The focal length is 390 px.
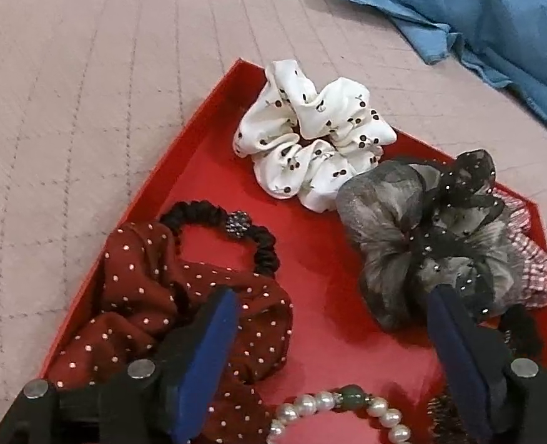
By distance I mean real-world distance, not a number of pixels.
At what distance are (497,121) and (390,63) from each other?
14.2 centimetres

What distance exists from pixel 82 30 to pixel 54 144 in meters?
0.130

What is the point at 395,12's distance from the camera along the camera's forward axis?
1.280 ft

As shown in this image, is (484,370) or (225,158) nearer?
(484,370)

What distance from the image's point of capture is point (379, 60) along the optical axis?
35.2cm

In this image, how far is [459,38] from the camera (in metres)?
0.417

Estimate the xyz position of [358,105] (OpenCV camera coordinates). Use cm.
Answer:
(4.4, -6.3, 19.5)

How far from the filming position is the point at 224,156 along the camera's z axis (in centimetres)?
21.6

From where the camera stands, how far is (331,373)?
16.3 cm

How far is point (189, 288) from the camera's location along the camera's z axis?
0.431 feet

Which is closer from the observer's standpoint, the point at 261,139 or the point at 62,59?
the point at 261,139

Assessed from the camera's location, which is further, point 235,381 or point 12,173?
point 12,173

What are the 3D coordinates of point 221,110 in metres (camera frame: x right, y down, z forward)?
(-0.033, -0.067, 0.228)

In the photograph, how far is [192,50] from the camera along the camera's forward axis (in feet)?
0.902

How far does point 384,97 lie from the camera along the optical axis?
31.4cm

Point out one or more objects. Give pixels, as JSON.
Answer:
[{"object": "red tray", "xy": [212, 123]}]

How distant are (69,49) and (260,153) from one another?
0.590 ft

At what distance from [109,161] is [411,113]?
0.249 m
